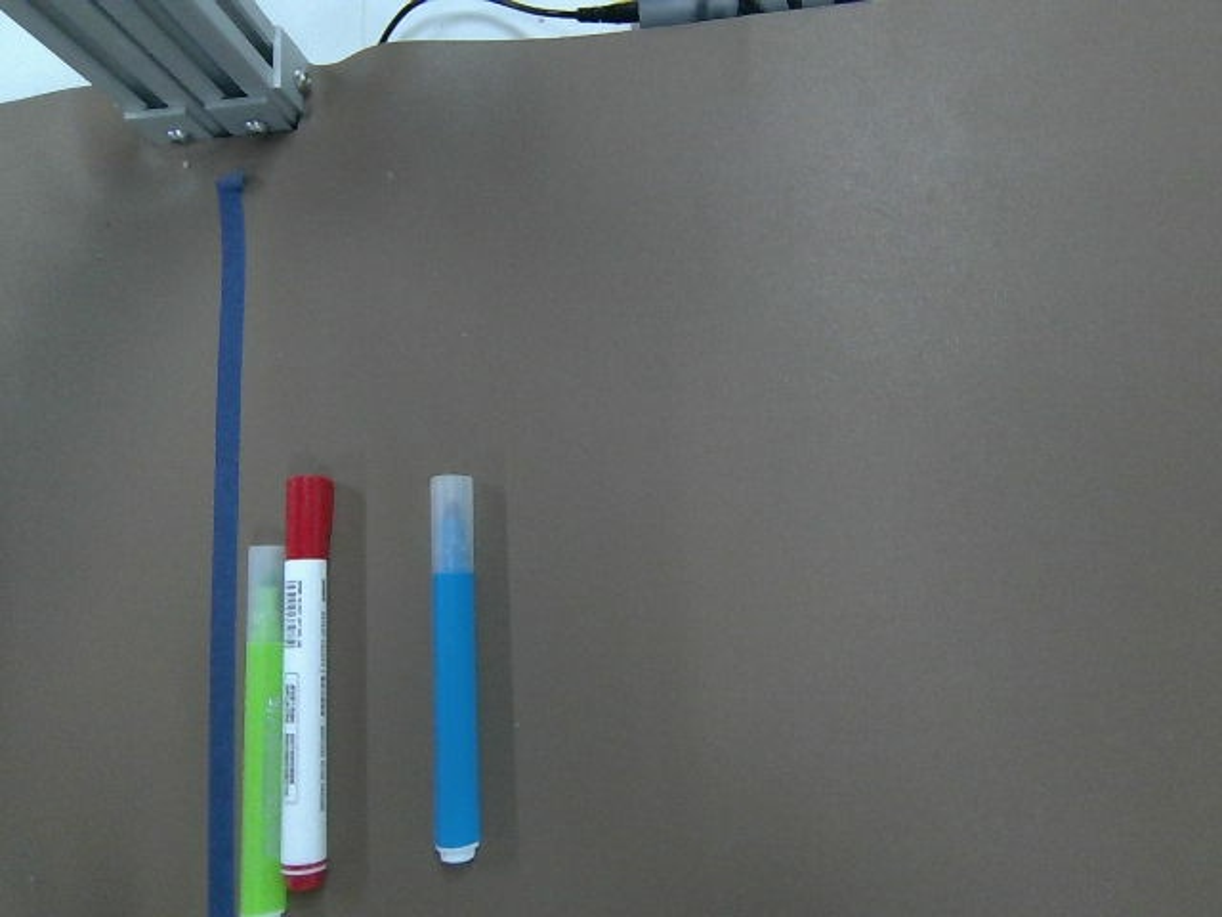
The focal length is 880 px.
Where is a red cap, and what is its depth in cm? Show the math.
Position in the image: (312, 491)
Opposite edges: (308, 559), (310, 477)
Size in pixels = sqrt((310 - 308)^2 + (559 - 477)^2) = 82 px
Real size: about 3.0 cm
Depth = focal length * real size / size in pixels = 880 * 3.0 / 82 = 32.2 cm
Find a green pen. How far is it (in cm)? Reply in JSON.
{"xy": [264, 679], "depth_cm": 31.9}
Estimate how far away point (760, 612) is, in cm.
31.1
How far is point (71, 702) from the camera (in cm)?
33.8
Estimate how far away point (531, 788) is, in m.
0.312
